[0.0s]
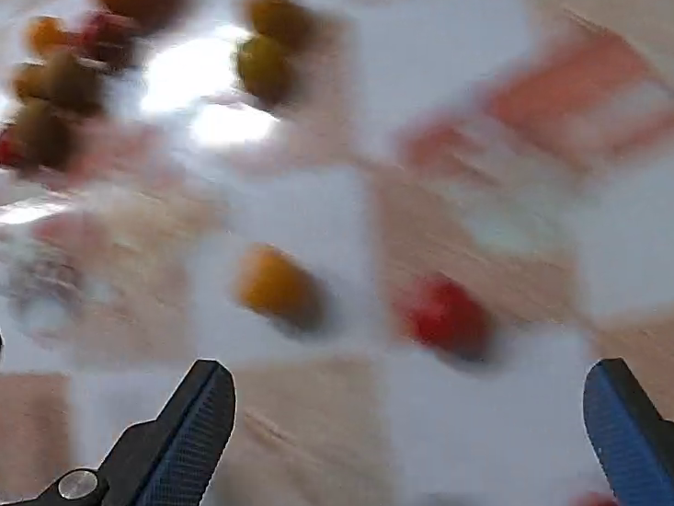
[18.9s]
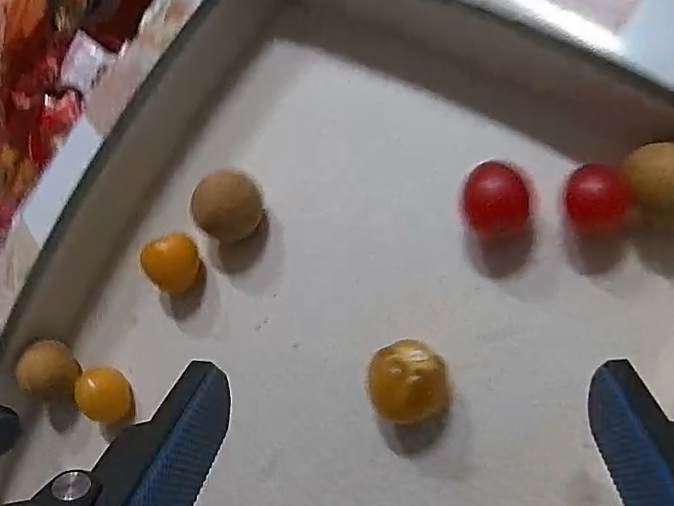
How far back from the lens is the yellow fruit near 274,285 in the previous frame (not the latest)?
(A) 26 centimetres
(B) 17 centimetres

(B)

